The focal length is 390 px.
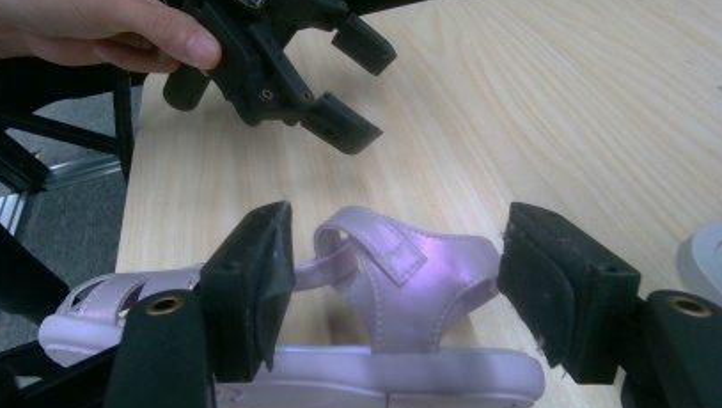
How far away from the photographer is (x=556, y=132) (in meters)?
0.24

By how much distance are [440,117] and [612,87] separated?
118 mm

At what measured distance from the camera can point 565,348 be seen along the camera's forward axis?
0.07 meters

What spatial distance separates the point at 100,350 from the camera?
115 millimetres

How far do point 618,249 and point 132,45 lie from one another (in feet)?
0.89

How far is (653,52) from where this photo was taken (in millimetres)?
274

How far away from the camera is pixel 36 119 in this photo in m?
1.00

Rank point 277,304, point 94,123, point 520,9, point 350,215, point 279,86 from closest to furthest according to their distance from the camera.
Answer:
point 277,304 < point 350,215 < point 279,86 < point 520,9 < point 94,123

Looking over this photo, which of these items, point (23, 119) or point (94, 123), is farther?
point (94, 123)

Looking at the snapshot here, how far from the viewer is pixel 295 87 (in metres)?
0.19

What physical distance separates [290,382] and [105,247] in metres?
1.08

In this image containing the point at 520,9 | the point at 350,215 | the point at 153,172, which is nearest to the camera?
the point at 350,215

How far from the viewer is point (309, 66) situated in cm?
30.9

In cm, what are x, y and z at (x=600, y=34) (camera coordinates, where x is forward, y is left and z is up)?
(29.2, -18.4, 13.0)

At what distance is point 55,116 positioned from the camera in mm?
1309

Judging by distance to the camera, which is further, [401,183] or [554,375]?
[401,183]

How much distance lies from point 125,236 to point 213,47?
130 mm

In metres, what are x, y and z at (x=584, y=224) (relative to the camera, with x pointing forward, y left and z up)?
(0.202, -0.118, -0.011)

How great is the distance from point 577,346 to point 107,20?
0.22 meters

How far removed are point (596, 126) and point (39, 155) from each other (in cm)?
150.1

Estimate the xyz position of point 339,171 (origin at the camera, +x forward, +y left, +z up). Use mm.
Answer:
(242, 13, 21)

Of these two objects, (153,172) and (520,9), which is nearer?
(153,172)

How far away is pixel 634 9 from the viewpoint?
0.30 meters
